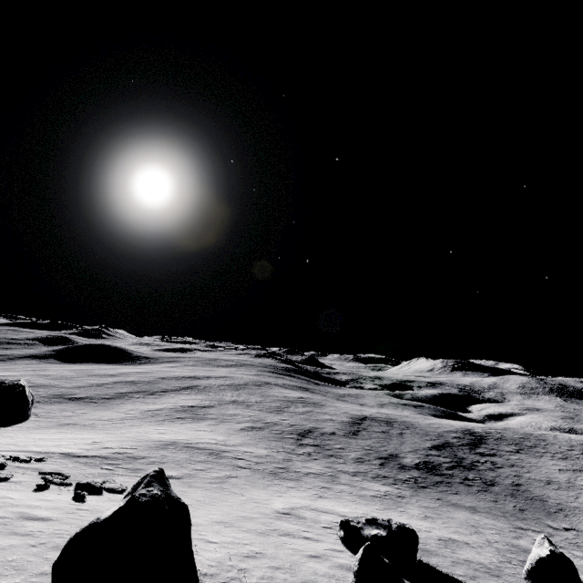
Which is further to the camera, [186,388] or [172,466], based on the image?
[186,388]

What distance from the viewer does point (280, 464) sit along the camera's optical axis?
2739cm

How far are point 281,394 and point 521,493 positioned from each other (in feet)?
162

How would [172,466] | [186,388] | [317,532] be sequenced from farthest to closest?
1. [186,388]
2. [172,466]
3. [317,532]

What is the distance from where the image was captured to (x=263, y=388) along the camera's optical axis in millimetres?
79375

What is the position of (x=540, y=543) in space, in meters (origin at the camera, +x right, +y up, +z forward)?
(12.04, -12.17, 14.09)

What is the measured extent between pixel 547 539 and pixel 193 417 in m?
42.5

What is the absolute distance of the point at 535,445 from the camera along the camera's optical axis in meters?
47.2

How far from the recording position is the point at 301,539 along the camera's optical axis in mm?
13031

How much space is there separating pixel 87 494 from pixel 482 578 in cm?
1816

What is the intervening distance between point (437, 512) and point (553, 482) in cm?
2190

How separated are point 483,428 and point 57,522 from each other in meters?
66.9

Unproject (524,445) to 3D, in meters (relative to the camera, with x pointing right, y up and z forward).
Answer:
(37.38, -24.80, 46.81)

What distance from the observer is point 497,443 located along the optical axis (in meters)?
47.1

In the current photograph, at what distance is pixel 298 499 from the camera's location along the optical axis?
63.4 feet

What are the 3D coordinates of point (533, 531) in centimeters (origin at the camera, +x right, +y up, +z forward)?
(1983, -1969, 2391)

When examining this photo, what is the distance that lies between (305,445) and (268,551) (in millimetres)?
27019

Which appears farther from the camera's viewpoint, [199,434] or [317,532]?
[199,434]

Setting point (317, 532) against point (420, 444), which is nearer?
point (317, 532)

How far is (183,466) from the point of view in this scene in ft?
71.4

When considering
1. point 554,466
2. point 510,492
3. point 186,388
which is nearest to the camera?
point 510,492

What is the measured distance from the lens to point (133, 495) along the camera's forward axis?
6727mm

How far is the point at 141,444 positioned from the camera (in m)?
25.8
